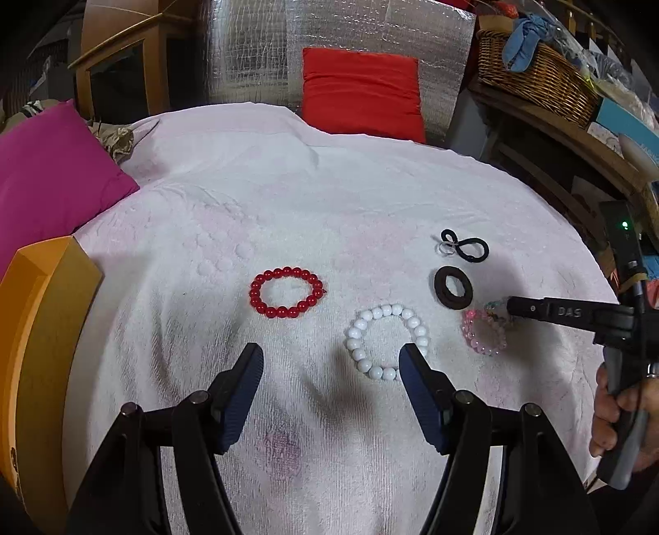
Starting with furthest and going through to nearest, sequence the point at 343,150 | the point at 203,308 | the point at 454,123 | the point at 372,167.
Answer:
the point at 454,123
the point at 343,150
the point at 372,167
the point at 203,308

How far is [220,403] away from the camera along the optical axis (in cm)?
7.1

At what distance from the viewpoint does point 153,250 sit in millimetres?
231

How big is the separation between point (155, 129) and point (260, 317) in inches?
21.57

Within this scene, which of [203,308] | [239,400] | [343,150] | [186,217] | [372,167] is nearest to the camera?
[239,400]

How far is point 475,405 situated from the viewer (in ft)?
0.22

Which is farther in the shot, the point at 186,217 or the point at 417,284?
the point at 186,217

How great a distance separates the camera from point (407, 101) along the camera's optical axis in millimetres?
640

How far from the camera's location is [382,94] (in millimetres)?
623

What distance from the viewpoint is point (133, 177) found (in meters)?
0.40

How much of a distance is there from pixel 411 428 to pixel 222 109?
26.57 inches

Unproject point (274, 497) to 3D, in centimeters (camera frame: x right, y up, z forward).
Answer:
(-3.3, -13.0, 11.0)

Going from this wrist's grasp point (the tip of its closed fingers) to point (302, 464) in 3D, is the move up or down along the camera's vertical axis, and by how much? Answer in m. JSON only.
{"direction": "down", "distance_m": 0.076}

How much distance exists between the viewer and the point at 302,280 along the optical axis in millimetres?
224

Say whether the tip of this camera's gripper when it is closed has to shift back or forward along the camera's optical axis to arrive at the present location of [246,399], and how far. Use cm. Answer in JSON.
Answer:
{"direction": "back", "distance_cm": 4.1}

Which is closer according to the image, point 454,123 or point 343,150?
point 343,150

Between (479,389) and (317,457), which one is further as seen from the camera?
(479,389)

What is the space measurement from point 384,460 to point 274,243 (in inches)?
8.53

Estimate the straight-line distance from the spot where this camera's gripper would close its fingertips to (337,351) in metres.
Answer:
0.05

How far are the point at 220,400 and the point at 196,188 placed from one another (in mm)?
351

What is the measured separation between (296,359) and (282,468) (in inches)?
3.10

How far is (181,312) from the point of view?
0.19 m

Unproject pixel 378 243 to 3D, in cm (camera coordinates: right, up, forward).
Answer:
(5.2, 4.2, 25.9)

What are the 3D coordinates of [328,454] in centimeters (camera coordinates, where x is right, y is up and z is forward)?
(-0.1, -10.7, 13.2)

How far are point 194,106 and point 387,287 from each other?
0.99 meters

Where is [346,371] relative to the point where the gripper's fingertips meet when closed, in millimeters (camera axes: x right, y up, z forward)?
(13, -27, 41)

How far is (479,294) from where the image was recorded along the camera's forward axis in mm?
223
